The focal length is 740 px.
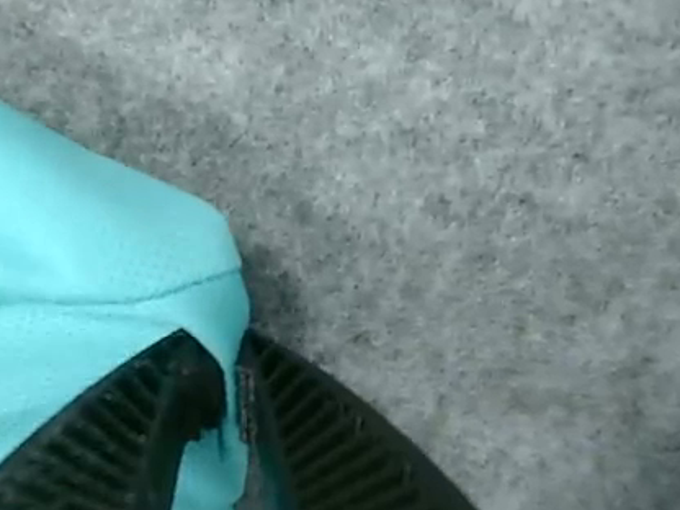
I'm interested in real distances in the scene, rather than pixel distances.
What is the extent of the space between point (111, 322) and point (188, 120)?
0.04 metres

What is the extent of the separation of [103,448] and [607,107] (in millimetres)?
101

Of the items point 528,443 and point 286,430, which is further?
point 528,443

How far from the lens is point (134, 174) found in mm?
131

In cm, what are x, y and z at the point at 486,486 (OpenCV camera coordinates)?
(2.8, 4.4, 14.5)

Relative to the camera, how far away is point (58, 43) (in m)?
0.13

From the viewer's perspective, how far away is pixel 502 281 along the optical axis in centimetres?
13.9

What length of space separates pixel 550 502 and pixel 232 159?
0.289ft

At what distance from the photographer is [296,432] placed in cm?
10.4

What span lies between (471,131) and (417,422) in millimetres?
55

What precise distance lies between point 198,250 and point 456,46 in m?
0.06

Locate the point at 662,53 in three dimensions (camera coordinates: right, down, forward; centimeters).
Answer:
(5.6, -3.5, 13.5)

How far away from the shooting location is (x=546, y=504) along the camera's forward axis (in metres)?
0.15

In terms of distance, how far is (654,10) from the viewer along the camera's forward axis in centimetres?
13.3

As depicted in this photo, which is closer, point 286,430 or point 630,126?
point 286,430

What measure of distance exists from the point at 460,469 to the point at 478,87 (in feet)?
0.23

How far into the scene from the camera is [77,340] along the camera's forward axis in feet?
0.40

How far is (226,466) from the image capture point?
0.13 metres

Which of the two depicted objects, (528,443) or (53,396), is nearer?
(53,396)

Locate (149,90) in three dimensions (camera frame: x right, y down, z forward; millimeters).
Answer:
(-34, -29, 130)

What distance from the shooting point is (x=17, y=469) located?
9.0 cm
